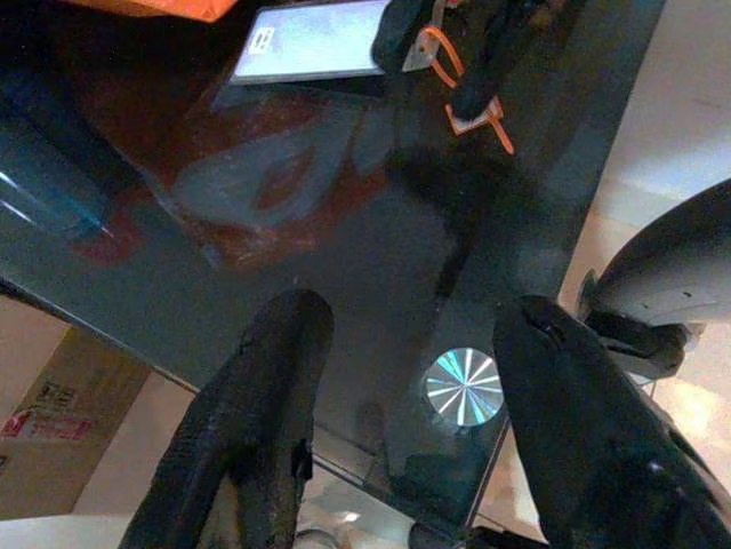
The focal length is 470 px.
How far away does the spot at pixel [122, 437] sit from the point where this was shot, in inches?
33.5in.
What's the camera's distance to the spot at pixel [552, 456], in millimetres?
74mm.
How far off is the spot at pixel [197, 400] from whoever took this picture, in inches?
2.7in.
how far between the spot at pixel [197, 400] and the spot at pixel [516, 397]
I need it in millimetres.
59mm.
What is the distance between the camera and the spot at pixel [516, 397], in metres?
0.090m.
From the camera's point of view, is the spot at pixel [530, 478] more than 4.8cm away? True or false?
True.
